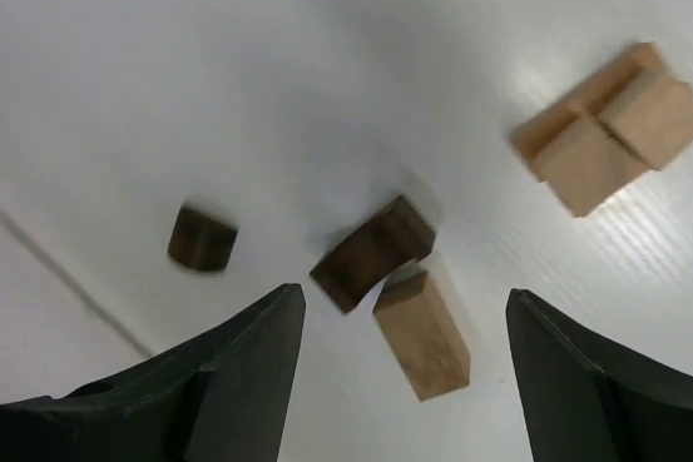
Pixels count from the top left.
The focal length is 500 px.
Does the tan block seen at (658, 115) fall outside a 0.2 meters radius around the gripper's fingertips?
no
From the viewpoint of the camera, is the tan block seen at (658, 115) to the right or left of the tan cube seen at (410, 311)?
right
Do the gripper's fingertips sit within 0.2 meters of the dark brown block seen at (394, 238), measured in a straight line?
yes
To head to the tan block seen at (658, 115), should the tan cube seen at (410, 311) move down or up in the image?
up
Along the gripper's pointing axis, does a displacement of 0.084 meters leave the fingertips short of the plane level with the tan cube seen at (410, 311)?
no
